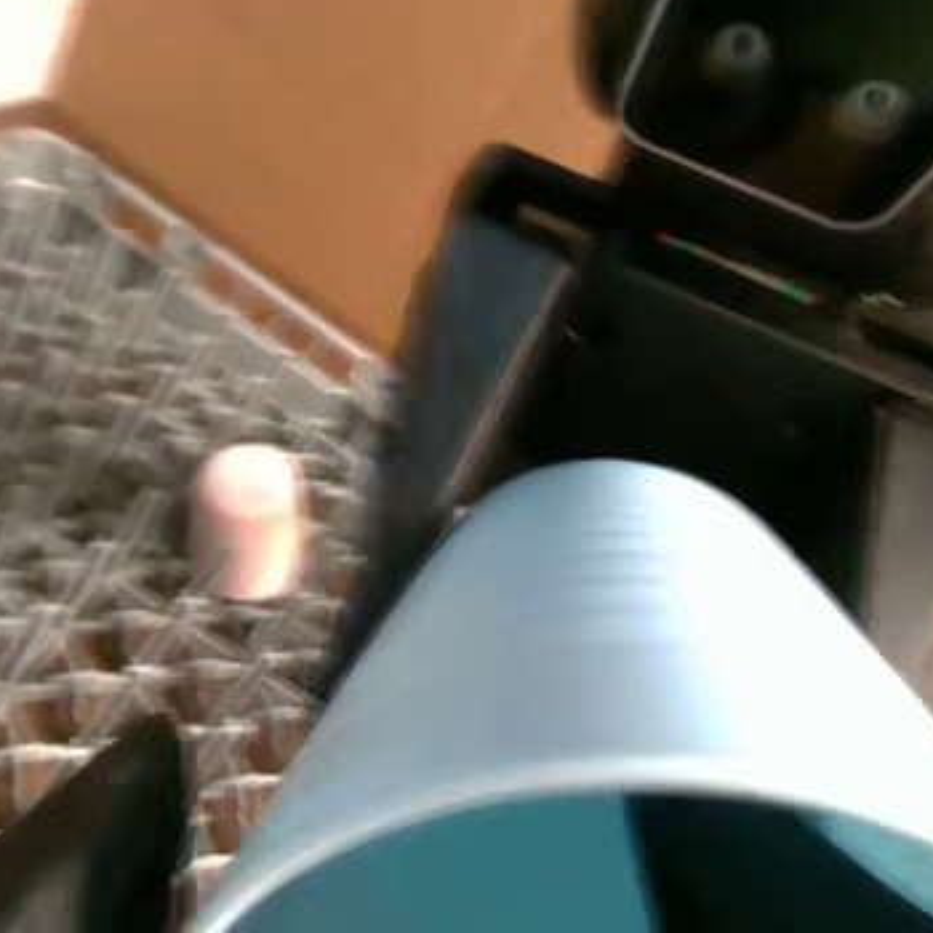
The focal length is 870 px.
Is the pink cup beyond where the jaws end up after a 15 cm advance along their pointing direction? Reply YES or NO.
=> YES
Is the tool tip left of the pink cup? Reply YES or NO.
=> NO
